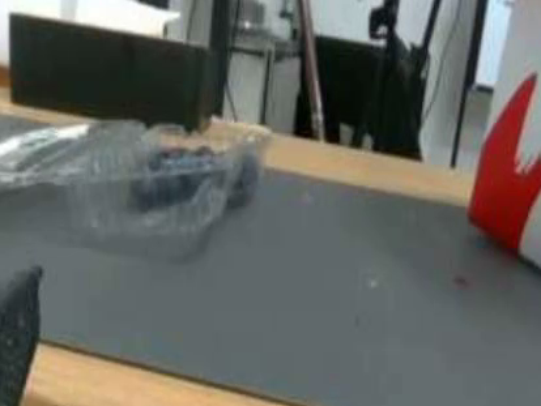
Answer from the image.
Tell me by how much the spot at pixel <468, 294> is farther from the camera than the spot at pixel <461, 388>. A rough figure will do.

113 millimetres

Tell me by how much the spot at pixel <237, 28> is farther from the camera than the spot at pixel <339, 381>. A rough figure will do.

1685 millimetres

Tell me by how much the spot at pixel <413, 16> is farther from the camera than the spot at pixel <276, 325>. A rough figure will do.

2259 millimetres

